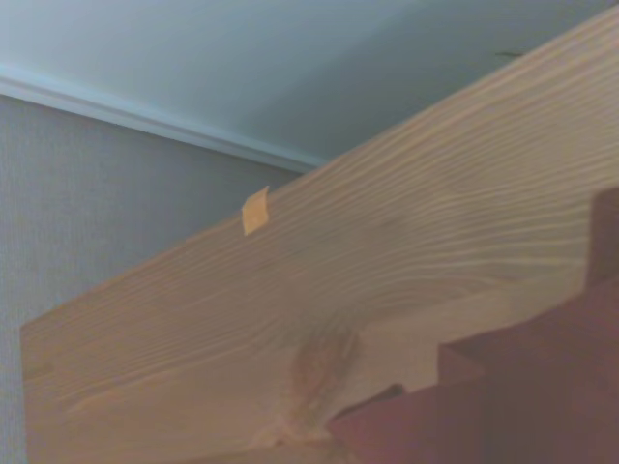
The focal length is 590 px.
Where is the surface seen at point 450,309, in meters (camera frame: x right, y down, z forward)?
(0.061, 0.032, 0.257)

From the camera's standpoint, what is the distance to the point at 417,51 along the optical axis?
71.9 cm

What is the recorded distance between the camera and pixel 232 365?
13.66 inches

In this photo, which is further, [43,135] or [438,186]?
[43,135]

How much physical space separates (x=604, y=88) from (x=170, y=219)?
0.669 metres

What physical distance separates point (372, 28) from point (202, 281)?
0.419 metres

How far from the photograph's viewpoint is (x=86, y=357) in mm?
458

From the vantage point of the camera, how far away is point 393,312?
27.7cm

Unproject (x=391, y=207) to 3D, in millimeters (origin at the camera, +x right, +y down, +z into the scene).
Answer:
(40, -13, 284)

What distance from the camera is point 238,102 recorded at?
788 millimetres

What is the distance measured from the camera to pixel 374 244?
0.288m

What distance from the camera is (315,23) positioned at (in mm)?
651

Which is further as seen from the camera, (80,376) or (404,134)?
(80,376)

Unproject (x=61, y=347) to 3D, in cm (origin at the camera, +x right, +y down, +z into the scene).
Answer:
(-20.0, 9.2, 48.6)

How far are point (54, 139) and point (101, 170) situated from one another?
6.5 cm

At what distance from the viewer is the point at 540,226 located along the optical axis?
0.236 m

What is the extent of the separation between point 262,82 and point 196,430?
49.7cm

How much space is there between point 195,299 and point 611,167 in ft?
0.814

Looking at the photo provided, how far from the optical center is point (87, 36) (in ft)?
2.091

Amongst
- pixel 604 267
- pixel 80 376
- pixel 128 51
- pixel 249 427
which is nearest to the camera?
pixel 604 267

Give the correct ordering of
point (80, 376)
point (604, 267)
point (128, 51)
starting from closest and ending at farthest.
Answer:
point (604, 267) → point (80, 376) → point (128, 51)

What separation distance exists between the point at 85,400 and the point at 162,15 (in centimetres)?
39.1

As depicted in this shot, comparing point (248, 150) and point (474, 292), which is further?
point (248, 150)
